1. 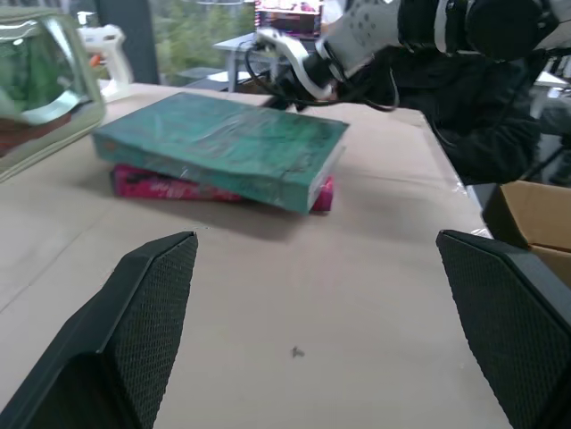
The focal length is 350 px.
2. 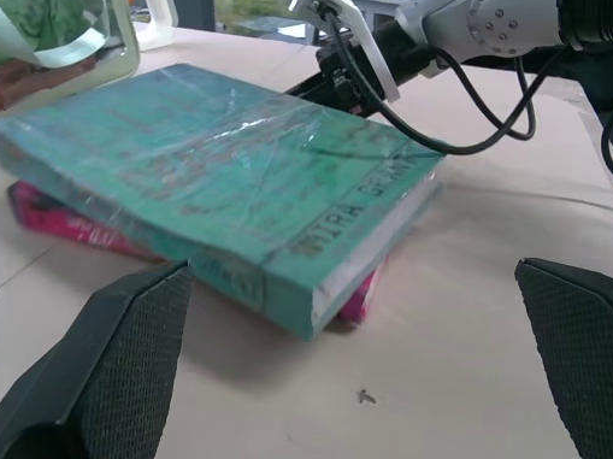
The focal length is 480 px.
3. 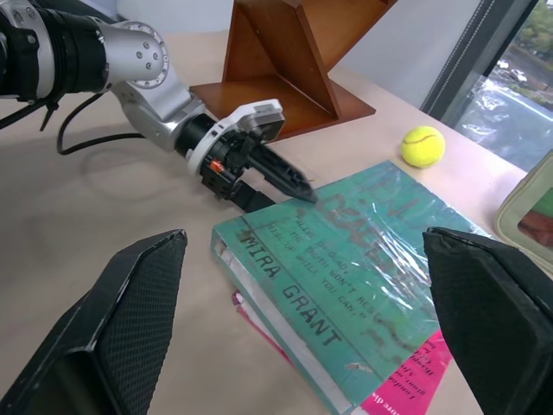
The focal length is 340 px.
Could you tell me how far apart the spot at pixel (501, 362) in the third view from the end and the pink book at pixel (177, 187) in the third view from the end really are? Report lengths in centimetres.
About 33.0 centimeters.
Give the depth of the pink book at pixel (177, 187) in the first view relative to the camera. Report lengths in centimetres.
About 35.8 centimeters.
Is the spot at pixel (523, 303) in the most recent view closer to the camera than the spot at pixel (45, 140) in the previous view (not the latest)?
Yes.
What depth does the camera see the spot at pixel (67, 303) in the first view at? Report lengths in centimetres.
About 24.9 centimeters.
